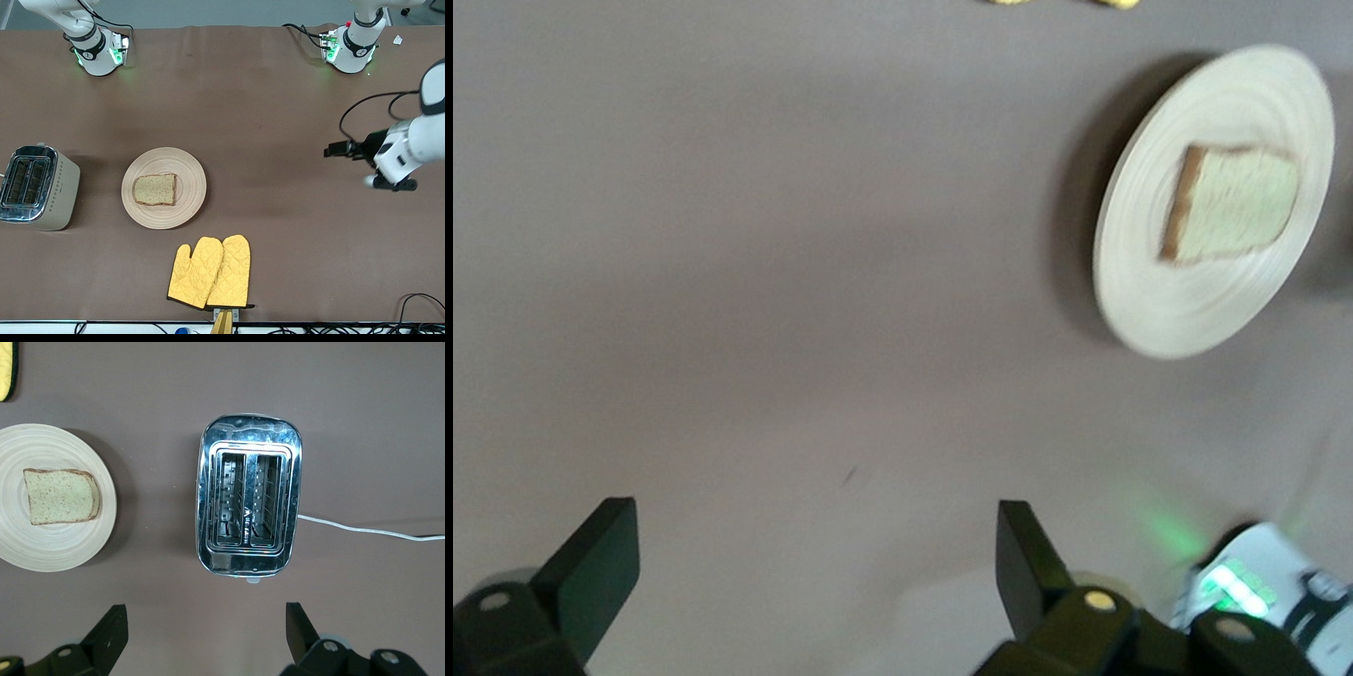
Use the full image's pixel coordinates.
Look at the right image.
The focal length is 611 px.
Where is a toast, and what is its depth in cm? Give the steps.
Location: (1235, 204)
Endpoints: (1219, 259), (1247, 148)
Size in the image = sqrt((1247 - 1219)^2 + (259 - 148)^2) = 114 px
True size: about 10.8 cm
Depth = focal length * true size / size in the image = 611 * 10.8 / 114 = 57.9 cm
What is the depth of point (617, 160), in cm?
39.8
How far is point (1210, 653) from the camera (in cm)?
9.1
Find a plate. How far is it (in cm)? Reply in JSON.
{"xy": [1165, 300], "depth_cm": 62.6}
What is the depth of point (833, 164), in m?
0.456
